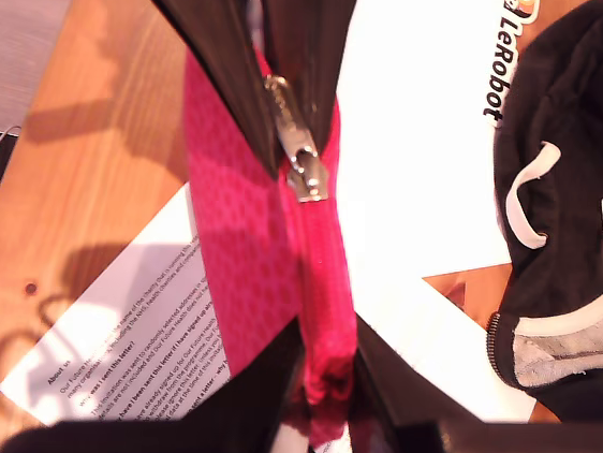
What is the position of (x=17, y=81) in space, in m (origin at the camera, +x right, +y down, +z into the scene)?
(-0.576, -0.296, 1.011)

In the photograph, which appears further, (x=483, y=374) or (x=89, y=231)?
(x=483, y=374)

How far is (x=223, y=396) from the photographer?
0.282ft

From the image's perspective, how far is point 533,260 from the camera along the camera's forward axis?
1.207 ft

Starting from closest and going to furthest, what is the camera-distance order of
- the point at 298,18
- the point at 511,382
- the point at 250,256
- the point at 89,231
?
the point at 298,18
the point at 250,256
the point at 89,231
the point at 511,382

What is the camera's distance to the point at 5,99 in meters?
0.997

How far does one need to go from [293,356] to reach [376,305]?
25.0 centimetres

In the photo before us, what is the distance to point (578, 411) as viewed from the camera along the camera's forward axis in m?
0.338

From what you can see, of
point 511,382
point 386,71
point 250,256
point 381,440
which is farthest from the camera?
point 386,71

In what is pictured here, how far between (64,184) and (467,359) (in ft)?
0.972

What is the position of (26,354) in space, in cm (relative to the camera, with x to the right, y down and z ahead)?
(-15.1, 7.1, 27.6)

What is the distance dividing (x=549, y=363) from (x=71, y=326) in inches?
12.54

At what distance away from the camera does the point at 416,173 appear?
37.9cm

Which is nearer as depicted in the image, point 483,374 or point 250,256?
point 250,256

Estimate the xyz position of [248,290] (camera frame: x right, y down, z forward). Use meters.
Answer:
(-0.017, 0.020, 0.155)

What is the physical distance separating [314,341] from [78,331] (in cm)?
22.8

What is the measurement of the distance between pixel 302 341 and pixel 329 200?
35 millimetres

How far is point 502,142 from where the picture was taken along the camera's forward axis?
40.0cm

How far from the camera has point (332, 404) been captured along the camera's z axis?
0.104m

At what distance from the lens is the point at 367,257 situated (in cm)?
34.9

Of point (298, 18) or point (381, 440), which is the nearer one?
point (381, 440)

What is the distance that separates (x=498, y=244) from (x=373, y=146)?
0.128m

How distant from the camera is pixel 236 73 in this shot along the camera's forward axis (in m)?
0.108
